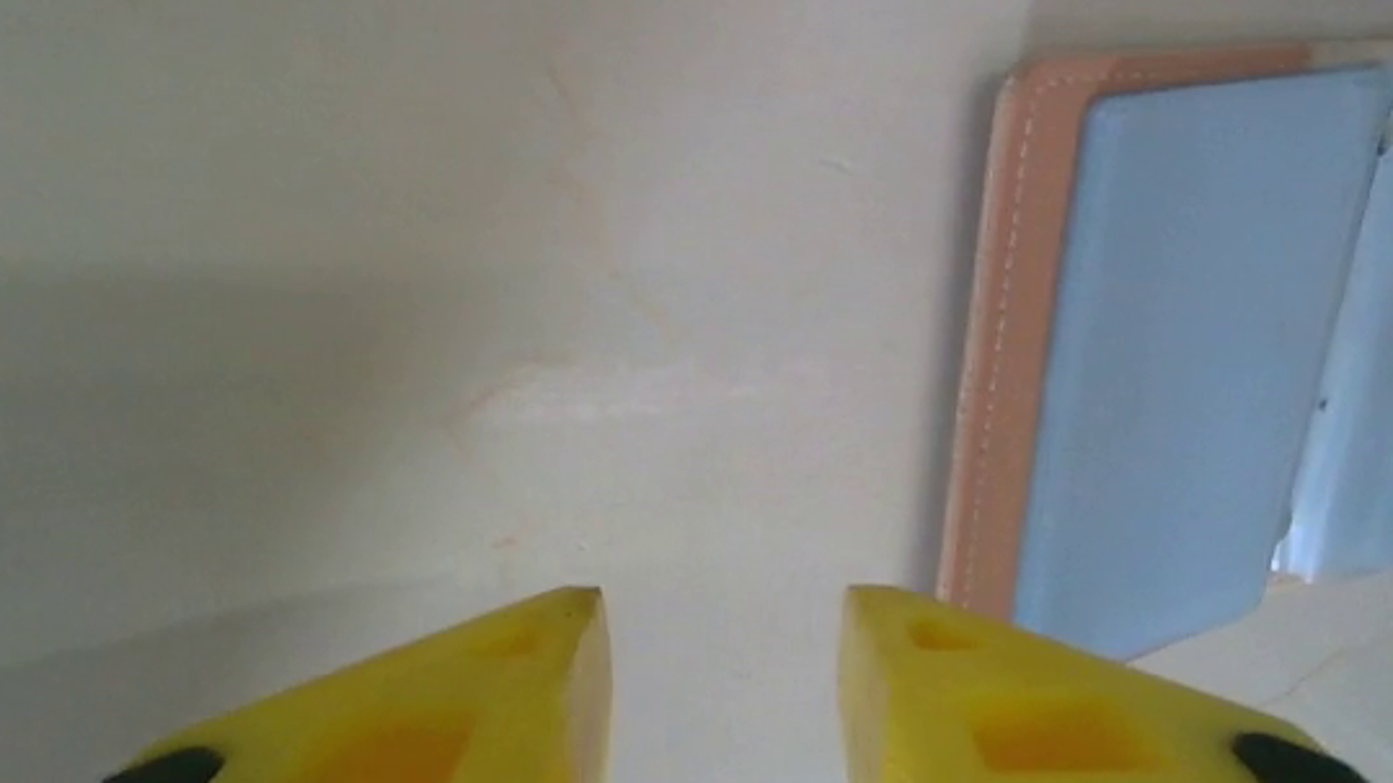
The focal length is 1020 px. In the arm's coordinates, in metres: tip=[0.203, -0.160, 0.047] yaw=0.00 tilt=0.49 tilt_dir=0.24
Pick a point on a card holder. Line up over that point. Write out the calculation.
Card holder: at (1197, 339)
Going straight down, the gripper lands at: (597, 474)
Offset right in the picture ≈ 0.089 m
Offset up in the picture ≈ 0.002 m
Picture right, in the arm's axes = (cos(yaw), sin(yaw)) = (cos(0.00), sin(0.00)) = (1.000, 0.000)
Picture up, in the arm's axes = (-sin(yaw), cos(yaw)) = (0.000, 1.000)
Move = offset right × picture right + offset up × picture up = 0.089 × (1.000, 0.000) + 0.002 × (0.000, 1.000) = (0.089, 0.002) m
New position = tip + move = (0.203, -0.160) + (0.089, 0.002) = (0.292, -0.158) m
Length of the move = √(0.089² + 0.002²) = 0.089 m
Lined up already (within 0.02 m)? 0.089 ≥ 0.02, so no
